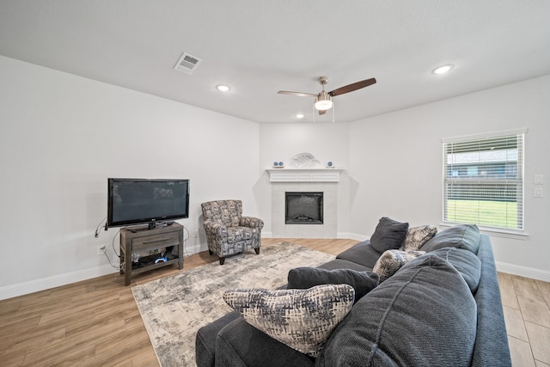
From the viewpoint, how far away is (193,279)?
2.65 metres

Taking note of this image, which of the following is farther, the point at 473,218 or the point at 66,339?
the point at 473,218

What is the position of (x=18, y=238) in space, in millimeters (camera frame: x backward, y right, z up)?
(-2326, -2917, -625)

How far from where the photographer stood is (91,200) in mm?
2730

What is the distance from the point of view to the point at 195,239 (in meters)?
3.72

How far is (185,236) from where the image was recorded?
3.59 meters

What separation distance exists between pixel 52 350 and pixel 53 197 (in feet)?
5.74

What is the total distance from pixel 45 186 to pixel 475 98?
5986 millimetres

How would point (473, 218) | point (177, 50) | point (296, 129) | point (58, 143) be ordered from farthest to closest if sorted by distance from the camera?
1. point (296, 129)
2. point (473, 218)
3. point (58, 143)
4. point (177, 50)

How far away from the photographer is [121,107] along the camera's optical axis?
2975 millimetres

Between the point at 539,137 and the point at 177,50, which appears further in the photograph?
the point at 539,137

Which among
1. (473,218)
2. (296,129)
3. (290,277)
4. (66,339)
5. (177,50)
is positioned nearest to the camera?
(290,277)

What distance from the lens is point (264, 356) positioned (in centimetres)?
80

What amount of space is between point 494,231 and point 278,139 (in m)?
3.99

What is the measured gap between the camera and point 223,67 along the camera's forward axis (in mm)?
2428

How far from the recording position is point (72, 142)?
262 cm

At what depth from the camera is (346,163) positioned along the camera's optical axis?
4695 millimetres

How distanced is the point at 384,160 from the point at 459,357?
13.3ft

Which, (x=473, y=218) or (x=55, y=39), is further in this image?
(x=473, y=218)

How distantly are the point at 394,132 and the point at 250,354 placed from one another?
4.32 metres

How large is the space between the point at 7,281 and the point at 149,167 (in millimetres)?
1935

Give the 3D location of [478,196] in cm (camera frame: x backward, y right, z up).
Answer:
(-315, 313, -20)

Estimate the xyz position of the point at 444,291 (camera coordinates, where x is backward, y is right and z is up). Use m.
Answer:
(-0.74, 0.62, -0.39)
